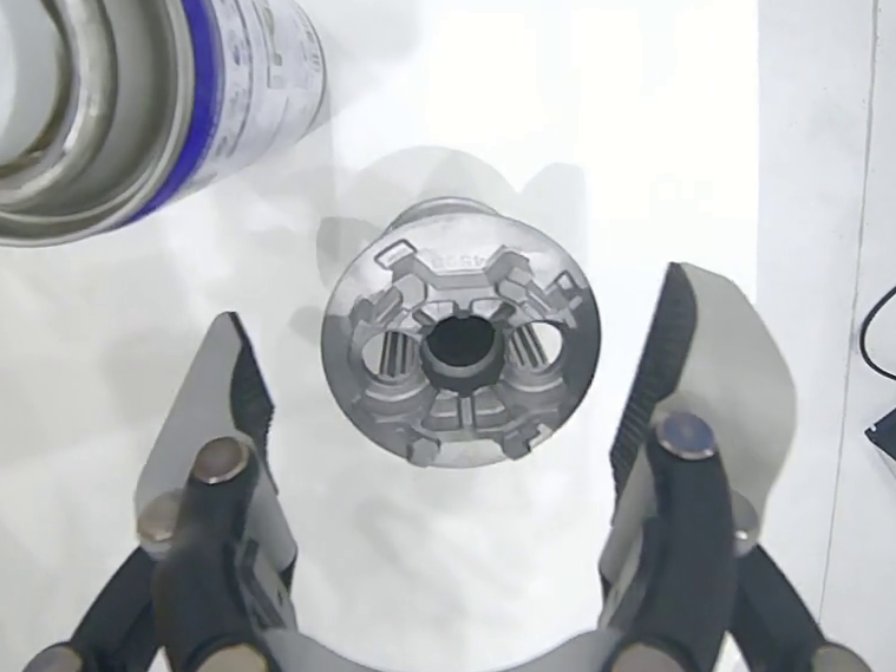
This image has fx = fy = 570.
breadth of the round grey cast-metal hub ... 5 cm
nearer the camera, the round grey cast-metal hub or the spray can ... the spray can
